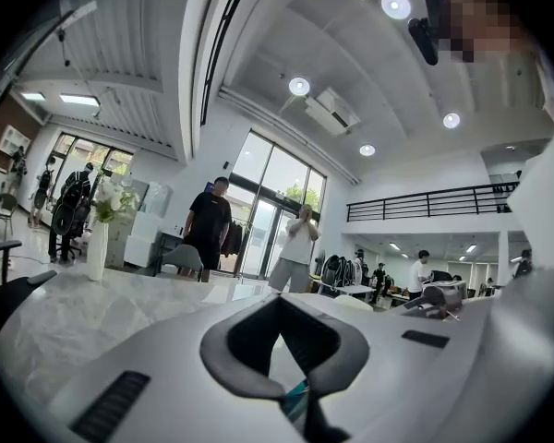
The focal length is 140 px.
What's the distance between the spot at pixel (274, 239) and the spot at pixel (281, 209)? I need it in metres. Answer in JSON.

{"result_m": 0.95}

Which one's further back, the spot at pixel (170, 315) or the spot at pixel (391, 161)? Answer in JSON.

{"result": "spot at pixel (391, 161)"}

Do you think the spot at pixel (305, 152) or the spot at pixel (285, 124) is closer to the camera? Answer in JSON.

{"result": "spot at pixel (285, 124)"}

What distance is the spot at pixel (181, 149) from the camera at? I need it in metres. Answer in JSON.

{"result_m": 2.32}

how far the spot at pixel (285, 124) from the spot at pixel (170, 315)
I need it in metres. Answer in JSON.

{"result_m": 4.84}

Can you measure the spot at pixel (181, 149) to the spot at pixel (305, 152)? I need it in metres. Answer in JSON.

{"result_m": 3.83}

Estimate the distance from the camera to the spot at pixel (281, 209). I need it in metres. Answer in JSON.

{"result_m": 4.40}

